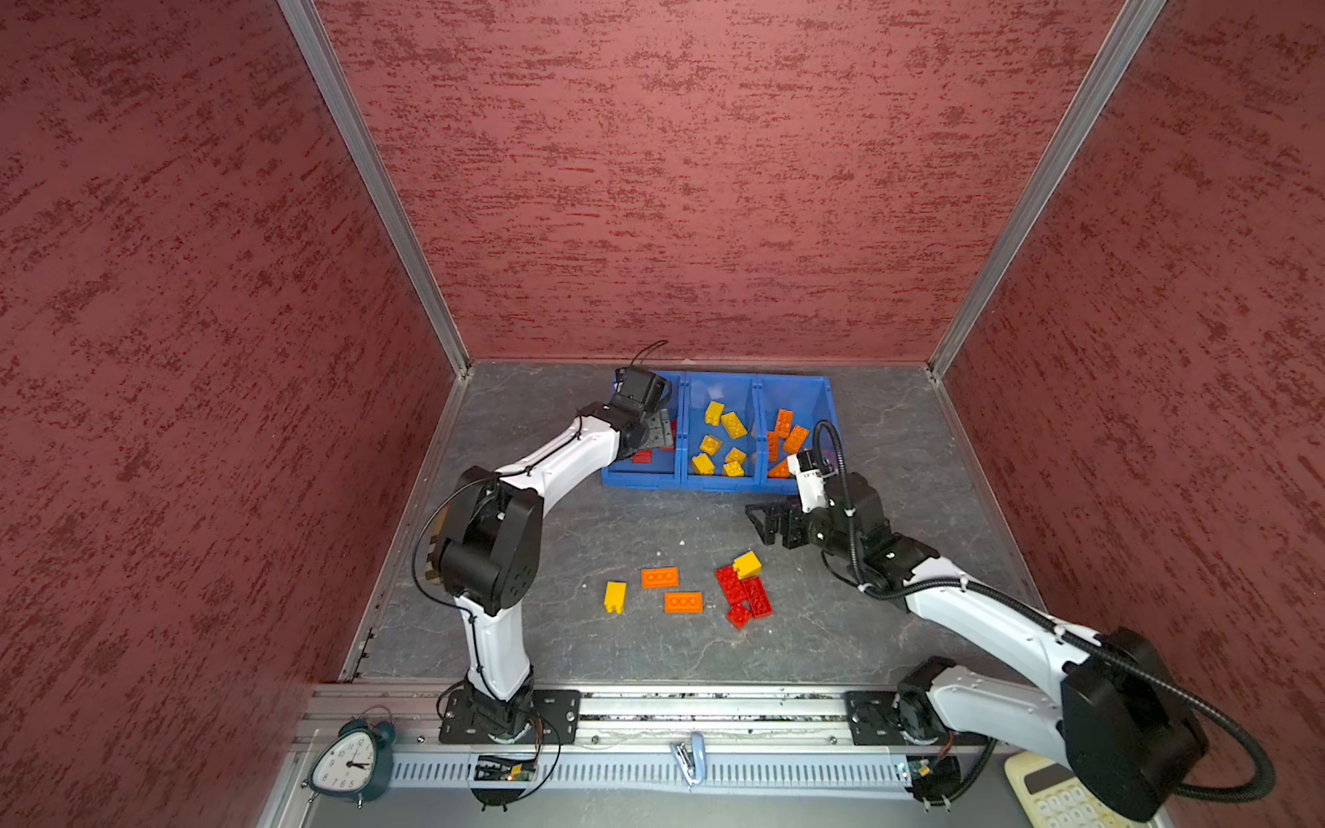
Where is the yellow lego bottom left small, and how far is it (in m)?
(615, 594), 0.859 m
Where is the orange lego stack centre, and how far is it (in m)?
(673, 602), 0.868 m
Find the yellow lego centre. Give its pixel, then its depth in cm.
(747, 565), 89.1 cm
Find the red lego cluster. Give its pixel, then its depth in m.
(746, 597), 0.863 m
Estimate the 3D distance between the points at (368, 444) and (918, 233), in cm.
112.6
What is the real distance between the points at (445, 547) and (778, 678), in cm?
57.0
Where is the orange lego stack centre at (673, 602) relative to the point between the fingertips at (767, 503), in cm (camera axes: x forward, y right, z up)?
1.4, -15.9, -17.5
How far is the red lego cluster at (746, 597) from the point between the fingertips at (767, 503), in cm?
16.9
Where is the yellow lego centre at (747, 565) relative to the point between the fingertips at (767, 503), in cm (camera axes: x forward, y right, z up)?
3.7, -2.8, -11.8
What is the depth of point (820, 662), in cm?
81.5
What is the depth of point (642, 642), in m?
0.836
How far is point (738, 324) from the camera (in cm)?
117.7
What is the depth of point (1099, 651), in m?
0.450
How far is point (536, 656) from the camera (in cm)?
82.0
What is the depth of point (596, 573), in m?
0.906
